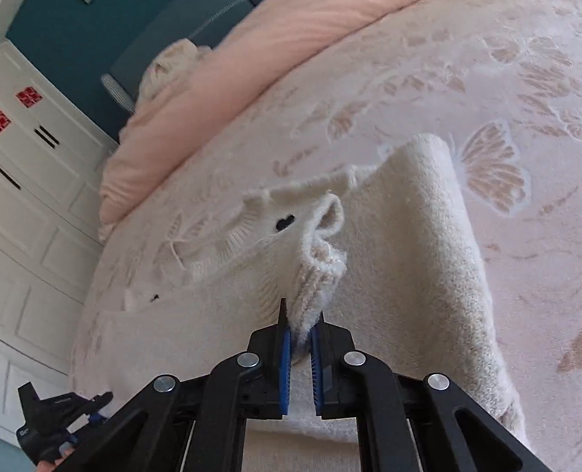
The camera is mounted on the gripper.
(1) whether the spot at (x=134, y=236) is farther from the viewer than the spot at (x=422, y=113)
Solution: yes
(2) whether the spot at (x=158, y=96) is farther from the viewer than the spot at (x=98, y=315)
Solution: yes
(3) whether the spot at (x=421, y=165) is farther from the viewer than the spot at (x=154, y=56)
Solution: no
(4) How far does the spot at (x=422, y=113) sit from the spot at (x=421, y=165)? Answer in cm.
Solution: 12.1 centimetres
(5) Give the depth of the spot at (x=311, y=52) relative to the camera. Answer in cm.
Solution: 56.1 centimetres
